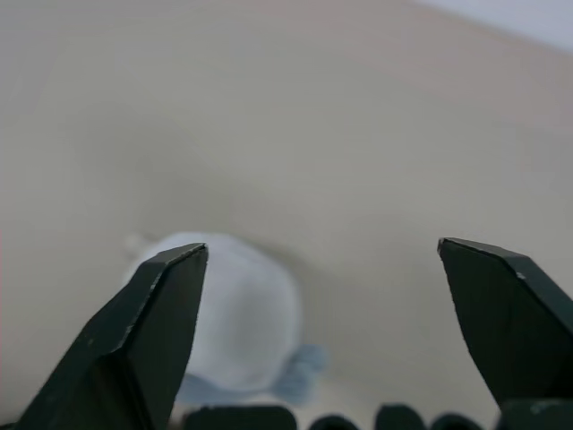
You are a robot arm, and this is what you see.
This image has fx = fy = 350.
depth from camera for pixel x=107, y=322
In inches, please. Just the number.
2.5

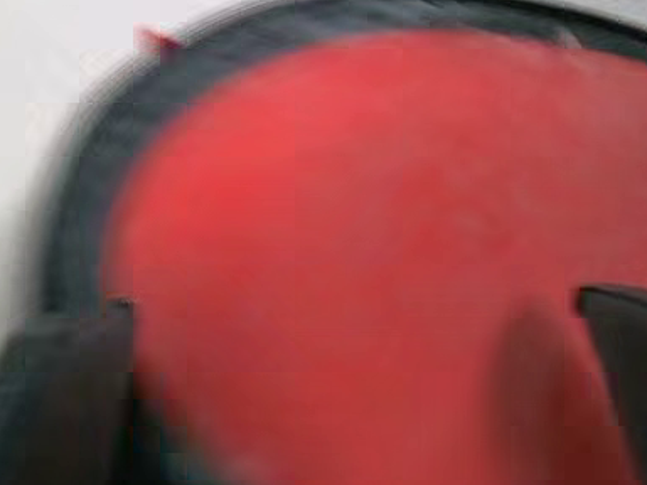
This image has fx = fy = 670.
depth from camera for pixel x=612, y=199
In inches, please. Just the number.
5.8

